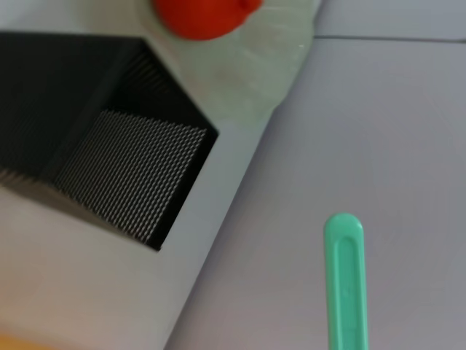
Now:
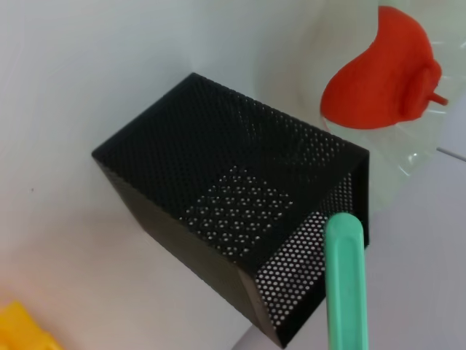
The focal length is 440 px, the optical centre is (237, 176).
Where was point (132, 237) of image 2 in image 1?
[13, 208]
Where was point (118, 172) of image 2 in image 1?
out of view
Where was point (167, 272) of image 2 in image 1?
[77, 232]
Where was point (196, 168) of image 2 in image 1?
[3, 111]
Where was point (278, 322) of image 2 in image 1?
[150, 230]
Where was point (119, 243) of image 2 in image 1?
[2, 217]
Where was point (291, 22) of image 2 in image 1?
out of view
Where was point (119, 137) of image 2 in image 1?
out of view
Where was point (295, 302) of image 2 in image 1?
[163, 208]
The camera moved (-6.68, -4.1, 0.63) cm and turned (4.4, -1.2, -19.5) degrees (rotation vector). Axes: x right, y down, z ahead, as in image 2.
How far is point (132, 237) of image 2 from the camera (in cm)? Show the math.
Same point in image 1: (13, 208)
Lens distortion: small
Without the rotation = (13, 208) rotated by (-4.4, 1.2, 19.5) degrees = (20, 166)
Disparity in x = 20 - 132 = -112 px
Pixels from centre = 20 - 237 = -217 px
Depth = (focal length × move right - pixels from centre × move ahead) / disparity = (440 × (-6.68) - (-217) × 0.63) / (-112) = (-2939.2 - (-136.71)) / (-112) = -2802.49 / (-112) = 25.0 cm
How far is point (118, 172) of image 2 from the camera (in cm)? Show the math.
Same point in image 1: out of view, so can't triangulate
Estimated depth ≈ 20.2 cm
